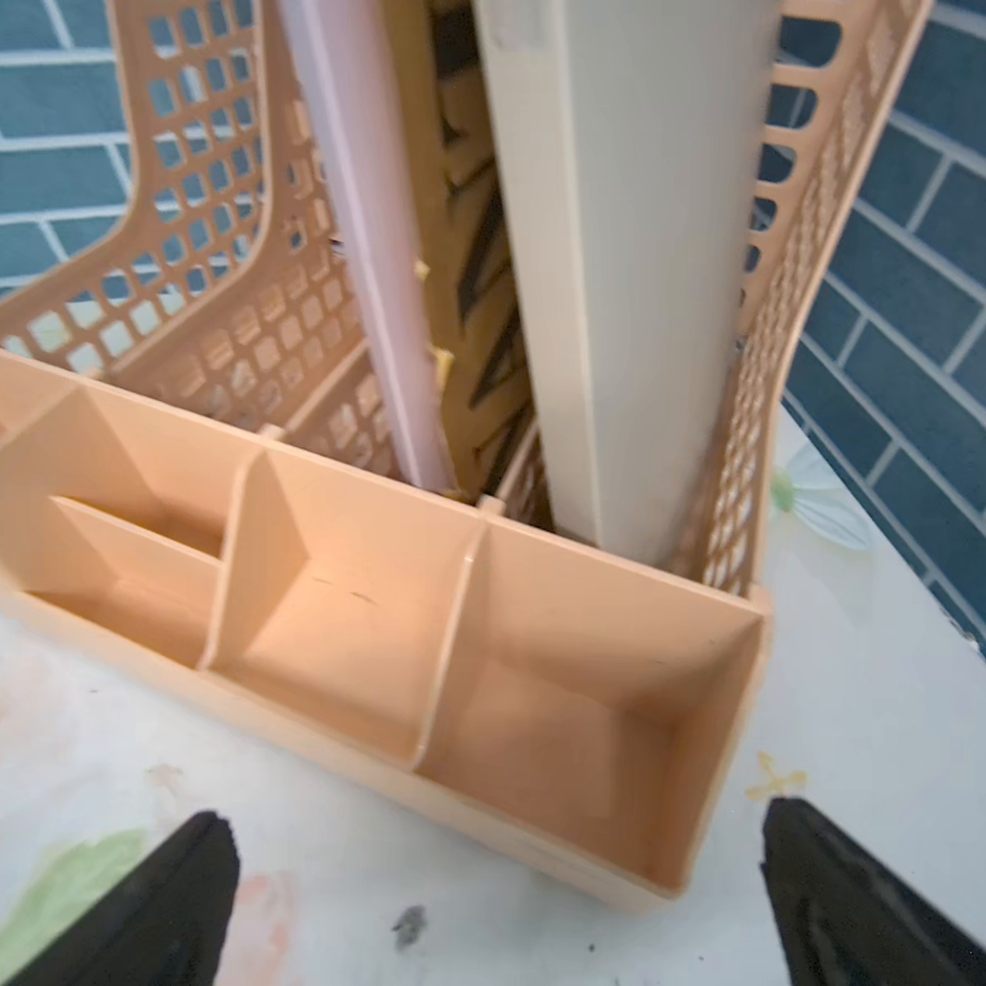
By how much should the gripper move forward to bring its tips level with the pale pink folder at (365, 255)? About 8.0 cm, forward only.
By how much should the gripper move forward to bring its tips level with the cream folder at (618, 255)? About 8.1 cm, forward only.
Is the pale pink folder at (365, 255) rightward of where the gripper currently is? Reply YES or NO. NO
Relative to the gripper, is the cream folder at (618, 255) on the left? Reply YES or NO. NO
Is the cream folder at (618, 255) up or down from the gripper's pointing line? For pointing at the cream folder at (618, 255), the required vertical shift in the gripper frame is up.
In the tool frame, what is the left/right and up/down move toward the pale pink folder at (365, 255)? Move the gripper 2.9 cm to the left and 7.9 cm up.
